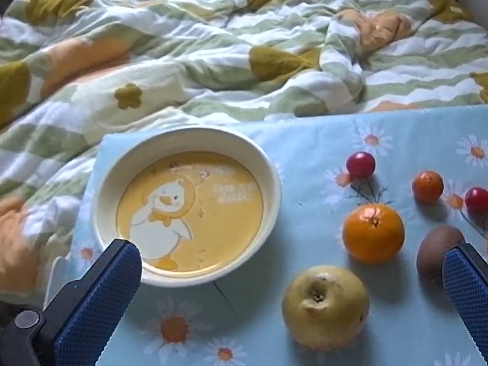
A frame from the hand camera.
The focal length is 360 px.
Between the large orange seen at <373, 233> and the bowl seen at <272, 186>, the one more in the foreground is the large orange.
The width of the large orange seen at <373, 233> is 6 centimetres.
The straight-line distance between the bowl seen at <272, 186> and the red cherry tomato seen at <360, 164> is 10 centimetres.
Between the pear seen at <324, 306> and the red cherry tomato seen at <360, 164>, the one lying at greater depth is the red cherry tomato.
